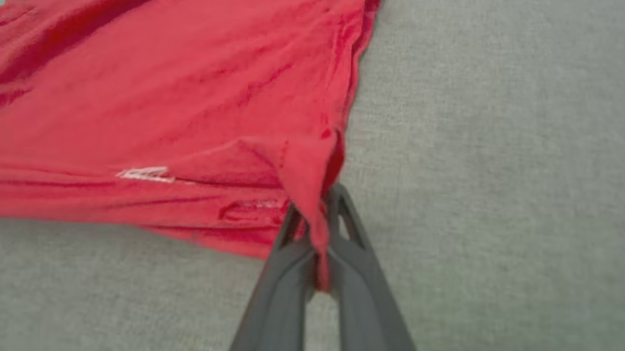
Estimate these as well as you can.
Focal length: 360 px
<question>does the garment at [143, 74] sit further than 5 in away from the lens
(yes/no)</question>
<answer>yes</answer>
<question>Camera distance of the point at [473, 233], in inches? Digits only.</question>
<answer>5.9</answer>
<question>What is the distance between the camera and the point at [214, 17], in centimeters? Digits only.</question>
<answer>27.1</answer>
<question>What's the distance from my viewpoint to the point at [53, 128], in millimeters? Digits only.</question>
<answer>223</answer>
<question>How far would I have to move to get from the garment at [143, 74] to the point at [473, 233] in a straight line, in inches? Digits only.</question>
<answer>8.8</answer>
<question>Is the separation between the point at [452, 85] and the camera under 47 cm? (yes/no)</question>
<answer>yes</answer>
